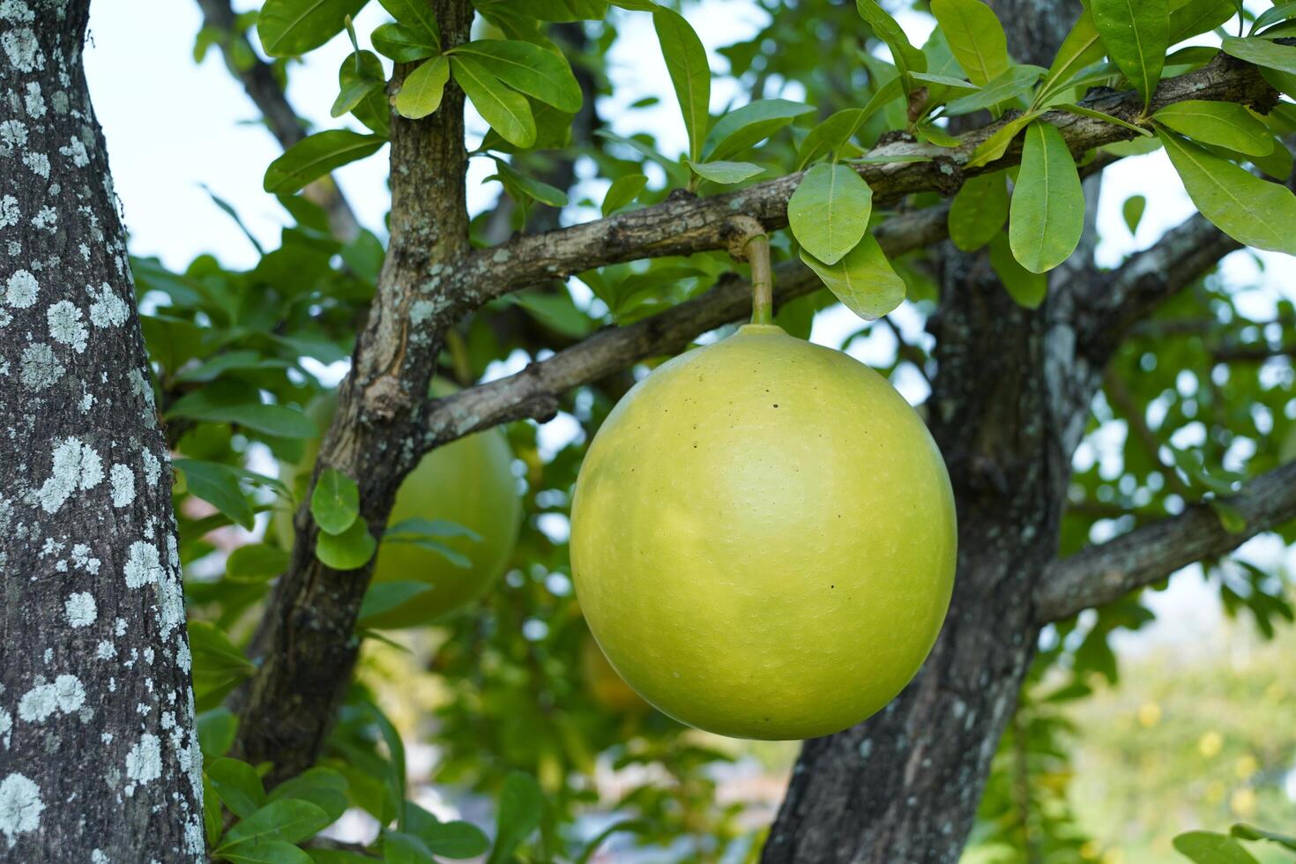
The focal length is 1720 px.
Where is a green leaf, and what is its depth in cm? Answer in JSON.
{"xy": [686, 74], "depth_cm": 89.8}
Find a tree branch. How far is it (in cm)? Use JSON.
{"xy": [770, 197], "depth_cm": 86.9}
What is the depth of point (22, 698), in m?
0.713
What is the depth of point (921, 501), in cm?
80.9
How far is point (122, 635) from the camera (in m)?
0.741
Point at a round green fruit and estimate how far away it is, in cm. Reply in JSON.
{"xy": [763, 539], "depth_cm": 77.5}
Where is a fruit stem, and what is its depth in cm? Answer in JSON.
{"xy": [761, 279], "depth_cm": 87.4}
